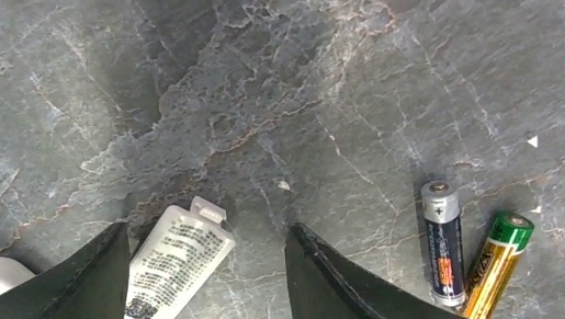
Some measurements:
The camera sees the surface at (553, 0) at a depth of thirteen centimetres.
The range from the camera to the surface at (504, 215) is fifteen centimetres.
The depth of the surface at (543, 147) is fifteen centimetres.
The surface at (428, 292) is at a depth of seventeen centimetres.
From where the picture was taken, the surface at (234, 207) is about fifteen centimetres away.
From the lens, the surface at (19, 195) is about fourteen centimetres away.
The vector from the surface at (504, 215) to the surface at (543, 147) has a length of two centimetres.
